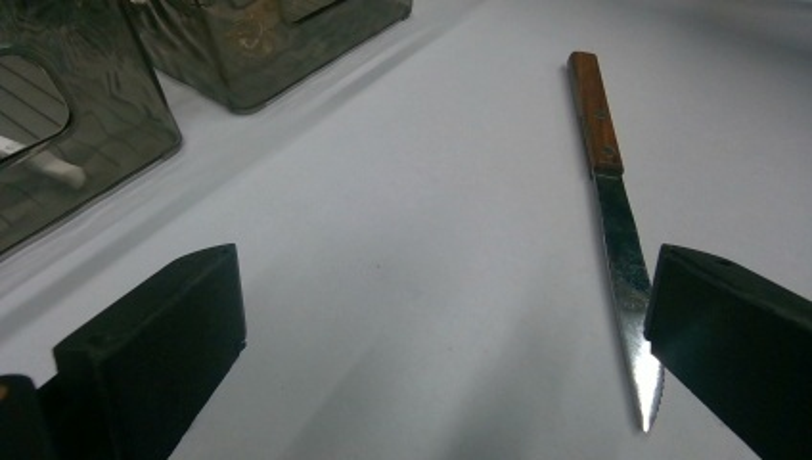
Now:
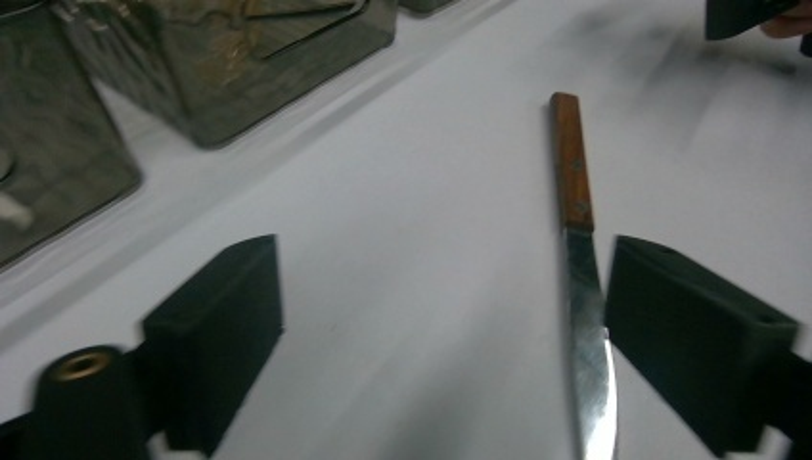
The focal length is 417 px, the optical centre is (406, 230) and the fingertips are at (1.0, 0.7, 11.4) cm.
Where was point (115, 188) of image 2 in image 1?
[158, 150]
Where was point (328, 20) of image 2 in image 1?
out of view
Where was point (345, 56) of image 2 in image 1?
[366, 27]
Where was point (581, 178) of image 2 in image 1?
[606, 126]
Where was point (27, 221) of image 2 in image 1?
[80, 179]
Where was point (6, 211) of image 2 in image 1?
[59, 169]
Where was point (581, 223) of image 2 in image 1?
[609, 166]
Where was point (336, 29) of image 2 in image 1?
out of view
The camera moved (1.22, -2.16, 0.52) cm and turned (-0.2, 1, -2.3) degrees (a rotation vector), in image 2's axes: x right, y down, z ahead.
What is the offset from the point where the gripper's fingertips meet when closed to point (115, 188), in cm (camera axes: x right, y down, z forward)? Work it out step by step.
Match in image 1: (158, 150)
Lens distortion: small
Without the rotation = (158, 150) rotated by (0.2, -1, 2.3) degrees = (151, 137)
Parallax in y = 137 - 188 = -51 px
Pixels from centre = 137 - 230 = -93 px
Depth = (focal length × move down - pixels from centre × move ahead) / parallax = (417 × (-2.16) - (-93) × 0.52) / (-51) = (-900.72 - (-48.36)) / (-51) = -852.36 / (-51) = 16.7 cm
Right of the camera = (x - centre x) × depth / focal length = (115 - 406) × 16.7 / 417 = -11.7 cm
Down from the camera = (y - centre y) × depth / focal length = (188 - 230) × 16.7 / 417 = -1.7 cm
Offset = (right, down, depth) - fingertips = (-11.7, -1.7, 16.7) - (1.0, 0.7, 11.4) = (-12.7, -2.4, 5.3) cm
Between the fingers? no
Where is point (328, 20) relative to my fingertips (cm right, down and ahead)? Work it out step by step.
Match in image 1: out of view, so can't triangulate
Estimated depth ≈ 21.3 cm
Right of the camera = (x - centre x) × depth / focal length = (328 - 406) × 21.3 / 417 = -4.0 cm
Down from the camera = (y - centre y) × depth / focal length = (20 - 230) × 21.3 / 417 = -10.7 cm
Offset = (right, down, depth) - fingertips = (-4.0, -10.7, 21.3) - (1.0, 0.7, 11.4) = (-5.0, -11.4, 9.9) cm
Between the fingers? no
